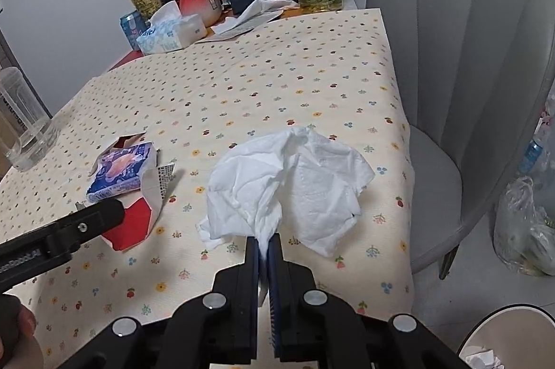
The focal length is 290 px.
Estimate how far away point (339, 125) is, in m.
0.242
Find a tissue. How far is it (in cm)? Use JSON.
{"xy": [299, 178], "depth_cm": 13.4}
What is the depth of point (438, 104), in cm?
53.7
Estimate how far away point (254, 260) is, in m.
0.103
